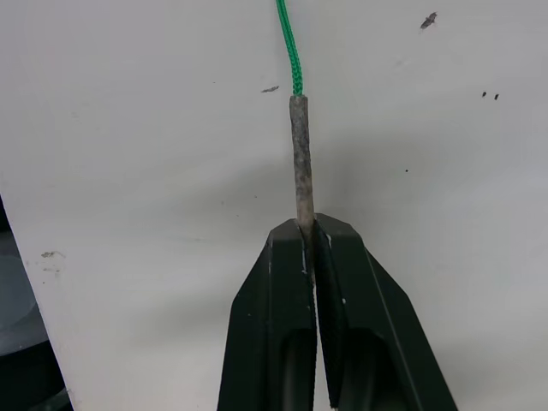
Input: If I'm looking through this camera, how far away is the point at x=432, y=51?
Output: It's about 0.119 m away.
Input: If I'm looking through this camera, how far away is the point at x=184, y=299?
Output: It's about 0.119 m away.
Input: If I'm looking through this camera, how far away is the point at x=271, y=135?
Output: It's about 0.119 m away.
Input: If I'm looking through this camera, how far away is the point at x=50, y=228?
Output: It's about 0.120 m away.
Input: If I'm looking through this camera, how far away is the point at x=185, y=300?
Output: It's about 0.119 m away.
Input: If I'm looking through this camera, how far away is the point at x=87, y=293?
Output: It's about 0.120 m away.
